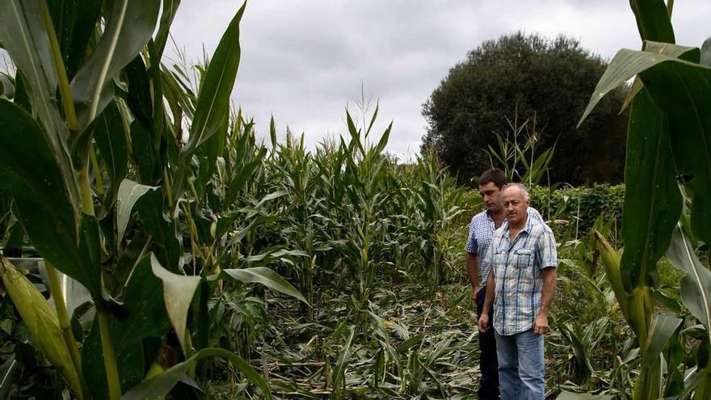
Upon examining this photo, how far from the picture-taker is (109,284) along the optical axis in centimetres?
110

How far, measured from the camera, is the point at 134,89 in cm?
115

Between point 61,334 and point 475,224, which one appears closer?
point 61,334

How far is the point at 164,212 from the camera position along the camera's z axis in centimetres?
129

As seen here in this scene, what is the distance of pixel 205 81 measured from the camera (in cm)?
120

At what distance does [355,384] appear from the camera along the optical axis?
343 cm

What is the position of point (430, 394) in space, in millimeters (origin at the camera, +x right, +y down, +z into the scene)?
(518, 1349, 3354)

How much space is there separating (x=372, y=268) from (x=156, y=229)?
10.7ft

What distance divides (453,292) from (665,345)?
4.41m

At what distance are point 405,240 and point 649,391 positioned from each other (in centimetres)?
447

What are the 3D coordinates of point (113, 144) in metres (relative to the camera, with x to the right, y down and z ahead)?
(-0.59, -0.14, 1.19)

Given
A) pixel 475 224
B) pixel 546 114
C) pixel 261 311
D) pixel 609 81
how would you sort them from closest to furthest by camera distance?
pixel 609 81
pixel 261 311
pixel 475 224
pixel 546 114

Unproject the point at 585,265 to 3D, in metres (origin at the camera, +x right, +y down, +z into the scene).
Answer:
(1.68, 0.48, 3.54)

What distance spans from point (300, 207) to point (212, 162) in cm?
293

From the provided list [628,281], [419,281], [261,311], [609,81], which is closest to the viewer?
[609,81]

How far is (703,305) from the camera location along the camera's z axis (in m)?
1.12

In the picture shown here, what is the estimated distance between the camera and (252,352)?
368 cm

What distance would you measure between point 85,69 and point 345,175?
12.2ft

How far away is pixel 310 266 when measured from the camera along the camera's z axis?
14.7ft

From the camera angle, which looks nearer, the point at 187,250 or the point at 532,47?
the point at 187,250

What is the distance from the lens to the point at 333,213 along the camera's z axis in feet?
16.3

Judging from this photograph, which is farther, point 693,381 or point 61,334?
point 693,381

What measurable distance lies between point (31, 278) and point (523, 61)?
22.1 m
